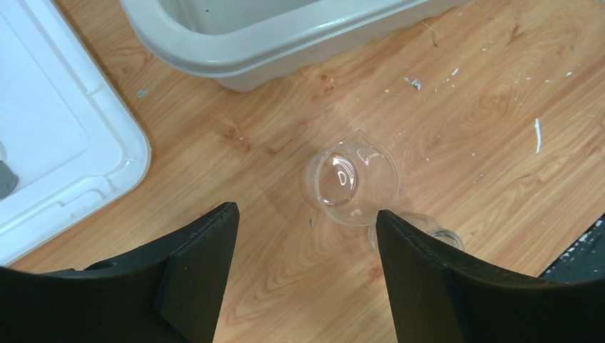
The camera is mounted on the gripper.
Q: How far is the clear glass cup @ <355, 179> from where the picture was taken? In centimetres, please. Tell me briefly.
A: Estimated at 27.0 centimeters.
